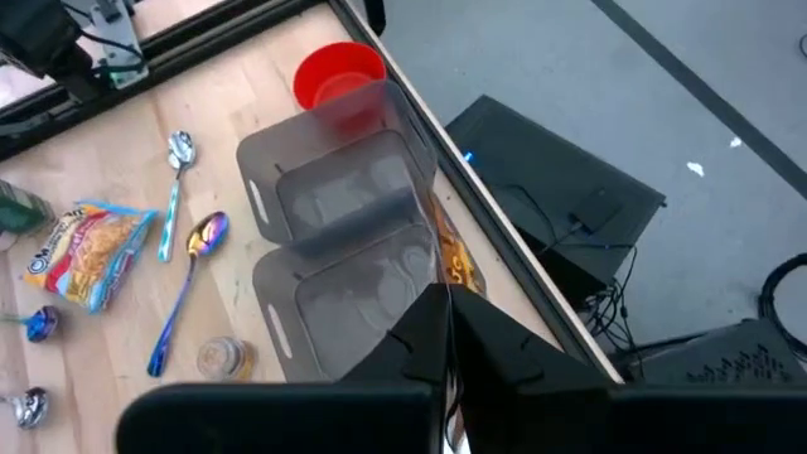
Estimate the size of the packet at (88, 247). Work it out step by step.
Real size ≈ 12.4 cm
Edge pixels: (65, 297), (110, 204)
Apparent size = sqrt((110 - 65)^2 + (297 - 204)^2) = 103 px
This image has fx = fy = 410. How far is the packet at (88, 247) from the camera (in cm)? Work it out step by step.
Depth = focal length * real size / apparent size = 410 * 12.4 / 103 = 49.4 cm
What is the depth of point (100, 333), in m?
0.471
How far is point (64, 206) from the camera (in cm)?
54.0
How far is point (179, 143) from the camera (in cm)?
53.7
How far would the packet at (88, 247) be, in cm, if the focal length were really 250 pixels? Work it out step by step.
Depth = focal length * real size / apparent size = 250 * 12.4 / 103 = 30.1 cm
